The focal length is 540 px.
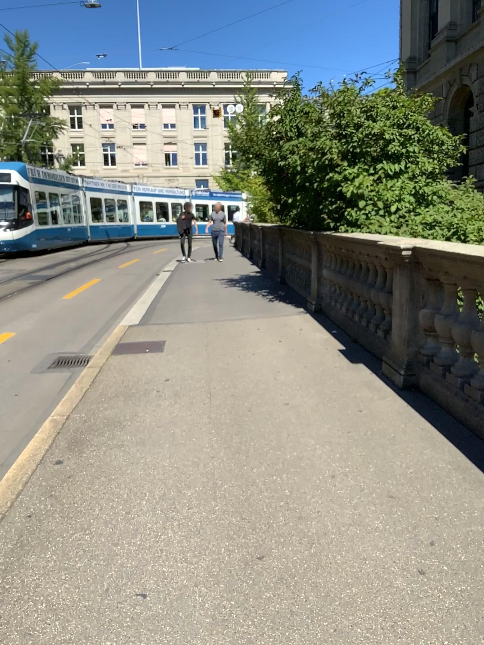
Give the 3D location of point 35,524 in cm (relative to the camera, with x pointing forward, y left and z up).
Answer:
(244, 94, -92)

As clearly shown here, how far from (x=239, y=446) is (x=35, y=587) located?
54.7 inches

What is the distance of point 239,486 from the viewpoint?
2.70 m

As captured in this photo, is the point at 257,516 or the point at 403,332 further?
the point at 403,332

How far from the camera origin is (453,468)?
2.76m

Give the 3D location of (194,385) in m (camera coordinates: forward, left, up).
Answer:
(4.25, 0.39, -0.51)

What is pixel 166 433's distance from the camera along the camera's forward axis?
339cm

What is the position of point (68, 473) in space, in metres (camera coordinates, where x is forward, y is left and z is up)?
(2.88, 0.93, -0.82)

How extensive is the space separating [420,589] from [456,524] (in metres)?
0.47

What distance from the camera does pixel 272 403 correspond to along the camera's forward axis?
3.80 metres

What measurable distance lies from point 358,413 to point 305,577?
1.65 m

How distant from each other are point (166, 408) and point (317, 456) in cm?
127

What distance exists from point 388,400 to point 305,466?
1128 mm

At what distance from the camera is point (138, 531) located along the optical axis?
2346 mm

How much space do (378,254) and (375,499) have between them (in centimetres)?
249

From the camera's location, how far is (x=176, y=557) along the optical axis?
2.17 metres

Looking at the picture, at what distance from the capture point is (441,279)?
11.6 ft

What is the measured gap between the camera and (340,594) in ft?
6.27

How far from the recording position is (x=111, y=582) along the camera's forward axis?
6.68 feet
